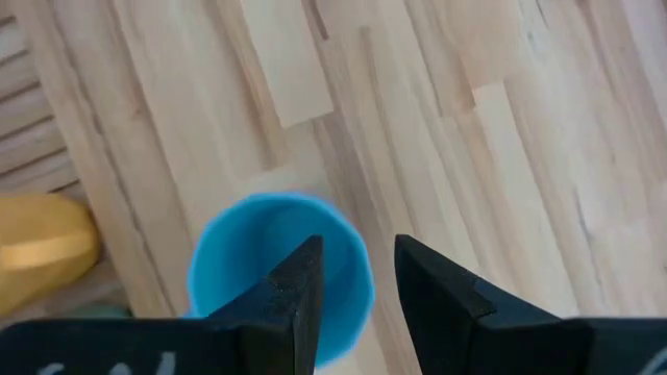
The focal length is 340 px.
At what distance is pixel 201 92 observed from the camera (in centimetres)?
25.6

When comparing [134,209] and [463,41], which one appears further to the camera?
[134,209]

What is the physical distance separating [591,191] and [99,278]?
372 mm

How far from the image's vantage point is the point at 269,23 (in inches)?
9.86

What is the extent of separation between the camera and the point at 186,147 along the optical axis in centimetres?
25.9

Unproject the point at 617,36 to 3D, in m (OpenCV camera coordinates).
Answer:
(0.198, -0.106, 0.233)

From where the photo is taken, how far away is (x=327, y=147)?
0.25m

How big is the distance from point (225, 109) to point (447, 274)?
22.2 cm

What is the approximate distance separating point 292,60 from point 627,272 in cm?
28.4

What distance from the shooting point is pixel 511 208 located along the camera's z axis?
0.24 metres

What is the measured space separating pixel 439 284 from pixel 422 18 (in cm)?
22.6

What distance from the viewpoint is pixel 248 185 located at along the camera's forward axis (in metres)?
0.26

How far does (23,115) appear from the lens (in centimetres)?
26.7

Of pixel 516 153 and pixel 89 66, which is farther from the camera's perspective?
pixel 89 66

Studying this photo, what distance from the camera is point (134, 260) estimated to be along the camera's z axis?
25.2 centimetres

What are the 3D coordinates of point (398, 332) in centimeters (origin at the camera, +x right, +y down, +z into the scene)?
(4.9, 10.6, 25.3)

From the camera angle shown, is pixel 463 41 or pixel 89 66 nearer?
pixel 463 41

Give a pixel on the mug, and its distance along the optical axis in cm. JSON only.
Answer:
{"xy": [240, 255], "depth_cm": 21.6}
